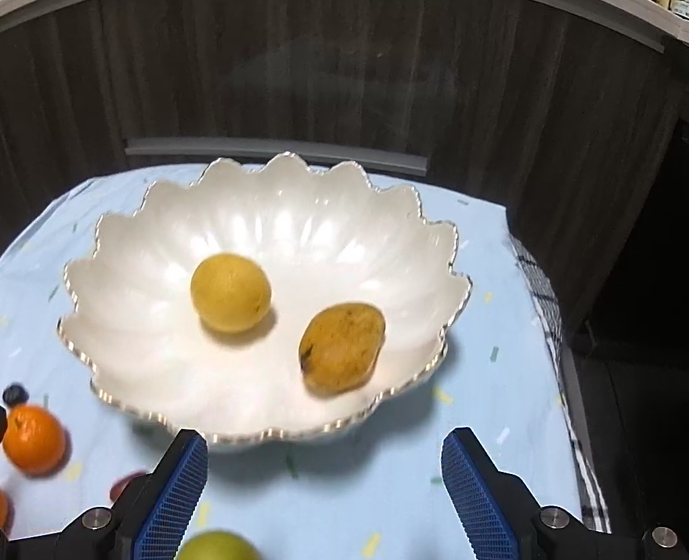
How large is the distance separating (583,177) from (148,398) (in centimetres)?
71.3

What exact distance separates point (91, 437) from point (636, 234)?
80.6 cm

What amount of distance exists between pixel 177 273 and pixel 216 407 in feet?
0.460

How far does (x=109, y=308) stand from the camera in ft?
0.877

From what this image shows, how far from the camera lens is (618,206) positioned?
634mm

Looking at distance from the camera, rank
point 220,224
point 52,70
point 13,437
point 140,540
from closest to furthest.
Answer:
point 140,540, point 13,437, point 220,224, point 52,70

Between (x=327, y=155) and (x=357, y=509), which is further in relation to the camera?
(x=327, y=155)

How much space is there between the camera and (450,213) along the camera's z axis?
426 mm

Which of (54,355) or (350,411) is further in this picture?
(54,355)

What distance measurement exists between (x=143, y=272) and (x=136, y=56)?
0.523m

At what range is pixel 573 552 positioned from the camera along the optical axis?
57mm

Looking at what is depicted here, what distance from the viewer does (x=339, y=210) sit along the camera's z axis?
36.6 centimetres

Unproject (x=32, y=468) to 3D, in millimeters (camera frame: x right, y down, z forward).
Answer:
(-192, 110, 181)

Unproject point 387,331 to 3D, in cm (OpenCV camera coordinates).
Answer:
(3.1, 3.6, 29.1)

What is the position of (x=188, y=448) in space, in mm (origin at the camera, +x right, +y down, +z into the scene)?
(-40, 43, 96)

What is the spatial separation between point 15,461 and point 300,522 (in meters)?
0.182

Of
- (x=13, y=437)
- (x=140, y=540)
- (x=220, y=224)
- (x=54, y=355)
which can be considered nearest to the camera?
(x=140, y=540)

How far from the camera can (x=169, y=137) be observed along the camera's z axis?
0.700m

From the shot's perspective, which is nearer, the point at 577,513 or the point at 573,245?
the point at 577,513

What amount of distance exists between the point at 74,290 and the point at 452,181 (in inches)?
23.81

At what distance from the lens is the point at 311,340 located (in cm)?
24.8

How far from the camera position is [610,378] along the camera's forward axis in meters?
0.640

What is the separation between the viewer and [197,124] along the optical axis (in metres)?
0.678
